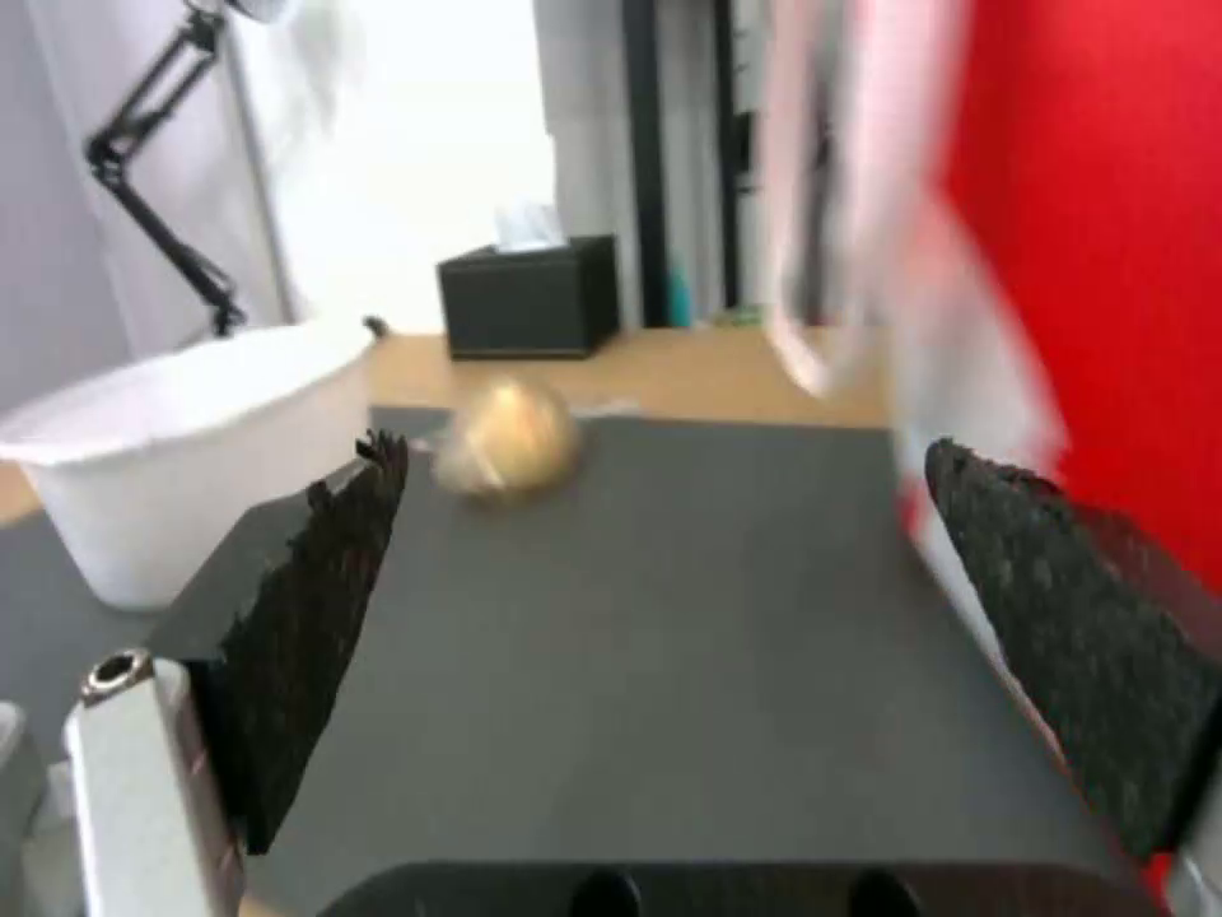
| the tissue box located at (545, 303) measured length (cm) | 22 |
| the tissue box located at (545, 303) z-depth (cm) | 74 |
